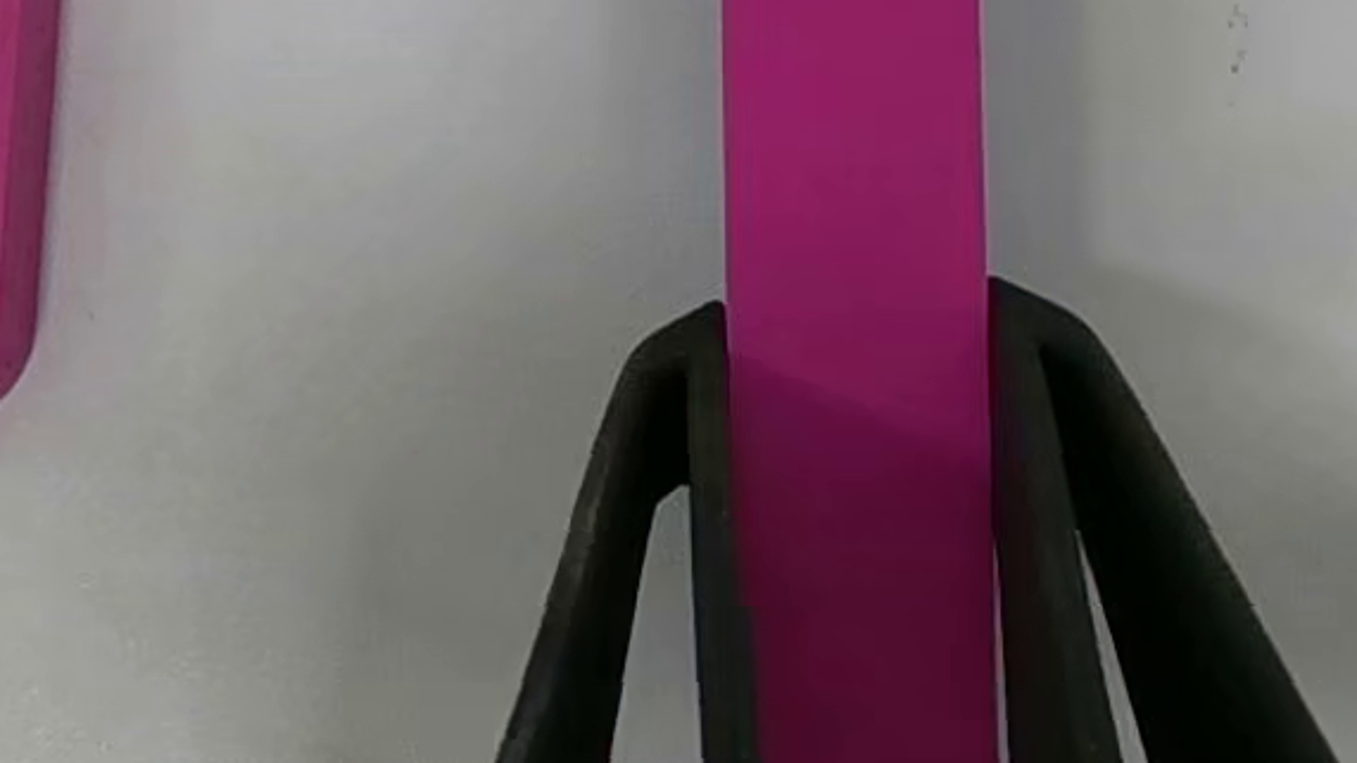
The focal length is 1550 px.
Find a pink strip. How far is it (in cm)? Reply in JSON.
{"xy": [854, 108], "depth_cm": 11.5}
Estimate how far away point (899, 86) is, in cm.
11.5
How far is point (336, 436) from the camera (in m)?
0.131
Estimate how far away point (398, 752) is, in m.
0.129
